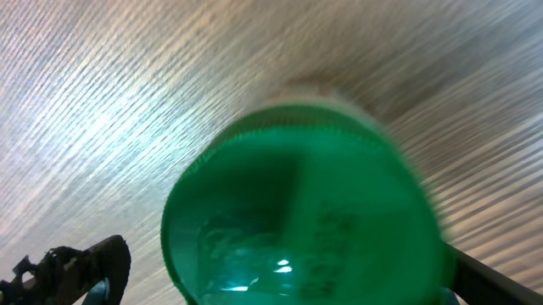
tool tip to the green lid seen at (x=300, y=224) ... 28 millimetres
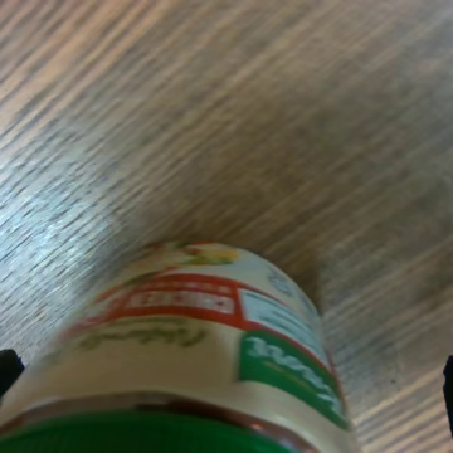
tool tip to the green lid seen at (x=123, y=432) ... 52 millimetres
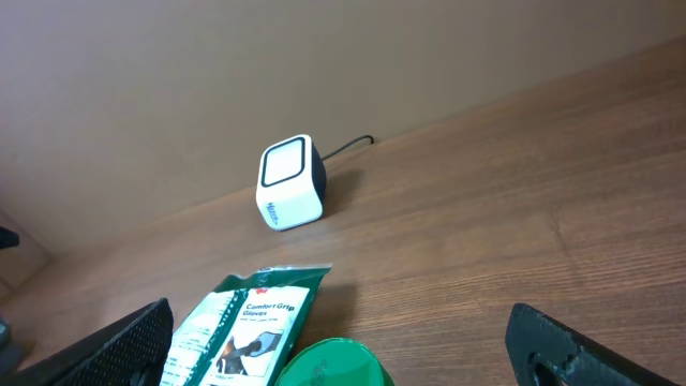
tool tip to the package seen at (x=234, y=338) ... 232 millimetres
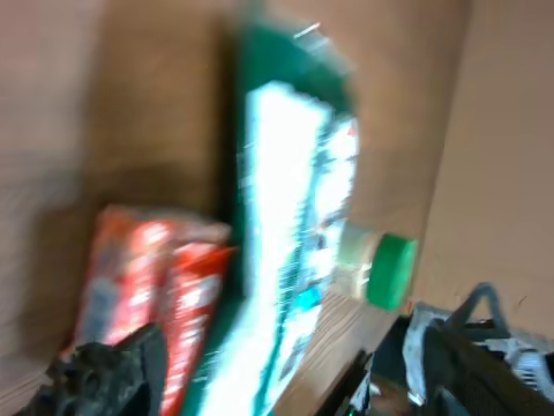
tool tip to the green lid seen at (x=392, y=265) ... 221 millimetres
